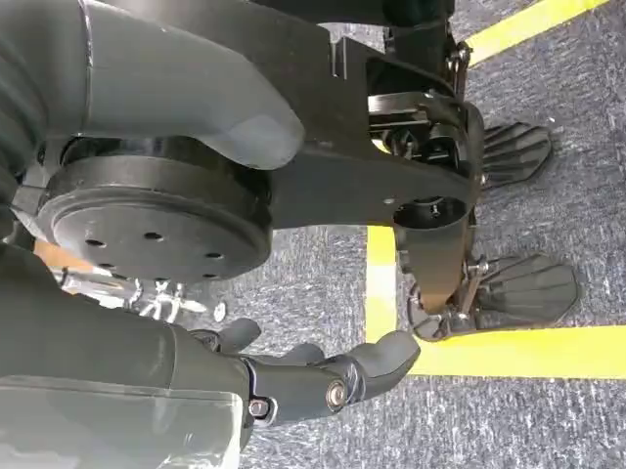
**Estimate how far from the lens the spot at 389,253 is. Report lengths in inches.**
That's 34.4 inches.

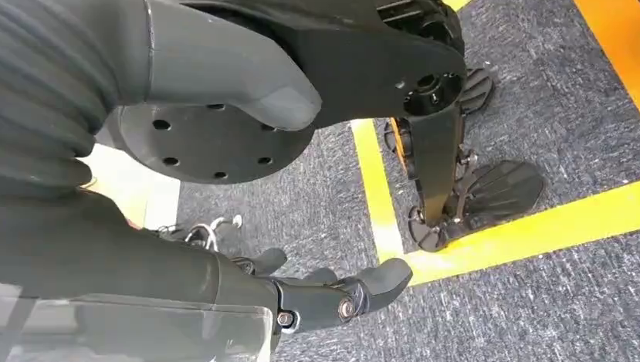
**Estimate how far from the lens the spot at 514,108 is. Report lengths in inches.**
That's 26.3 inches.

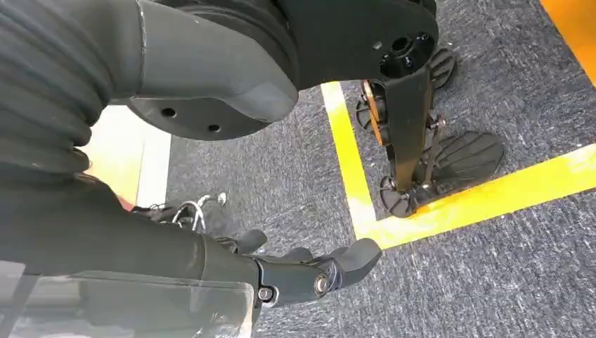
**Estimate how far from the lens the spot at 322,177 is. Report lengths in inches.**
That's 36.3 inches.

